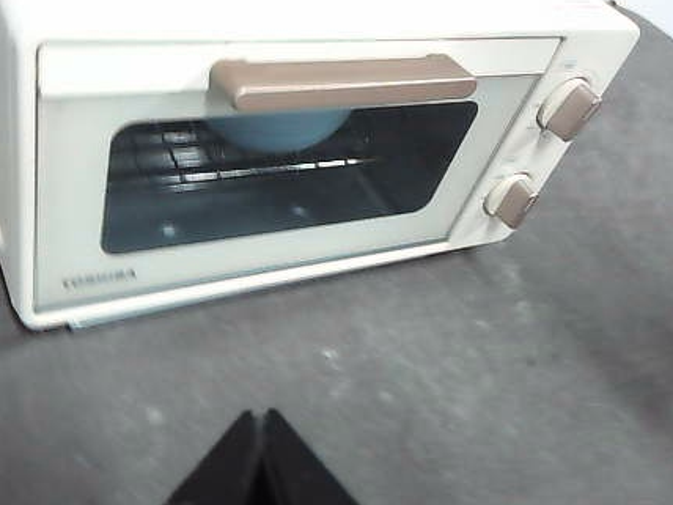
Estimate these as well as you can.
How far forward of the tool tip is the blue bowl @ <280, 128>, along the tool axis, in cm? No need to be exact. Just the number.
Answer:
30
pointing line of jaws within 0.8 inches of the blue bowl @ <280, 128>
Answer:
Yes
